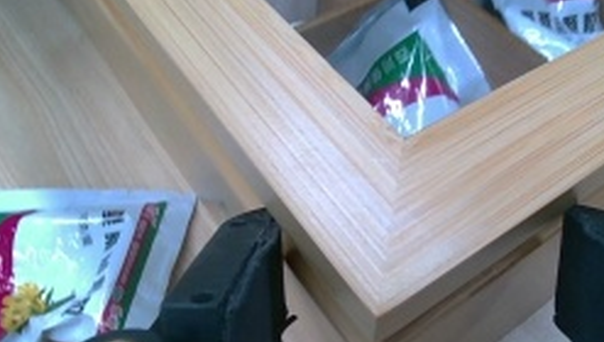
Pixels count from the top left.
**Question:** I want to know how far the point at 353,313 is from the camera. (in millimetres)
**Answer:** 78

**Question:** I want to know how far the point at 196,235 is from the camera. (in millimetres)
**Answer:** 199

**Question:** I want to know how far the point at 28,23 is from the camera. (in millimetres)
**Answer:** 281

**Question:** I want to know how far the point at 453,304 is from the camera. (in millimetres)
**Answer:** 86

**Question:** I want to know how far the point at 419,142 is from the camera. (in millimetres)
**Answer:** 86

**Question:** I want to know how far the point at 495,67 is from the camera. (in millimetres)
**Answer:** 142

